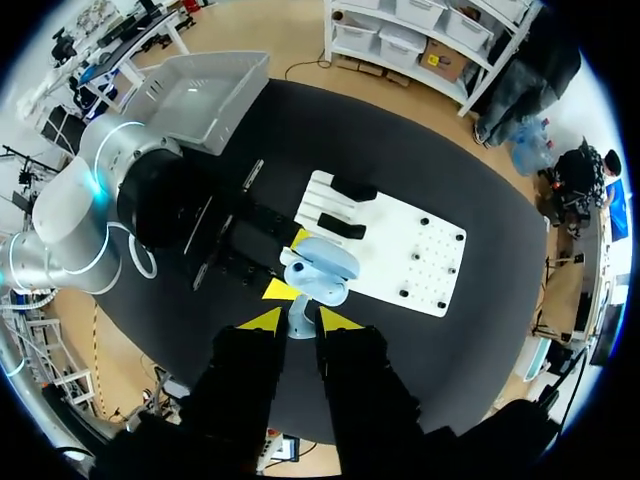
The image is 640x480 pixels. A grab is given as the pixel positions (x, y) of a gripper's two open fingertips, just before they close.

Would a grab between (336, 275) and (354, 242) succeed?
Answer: No

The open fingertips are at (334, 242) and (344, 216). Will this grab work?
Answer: Yes

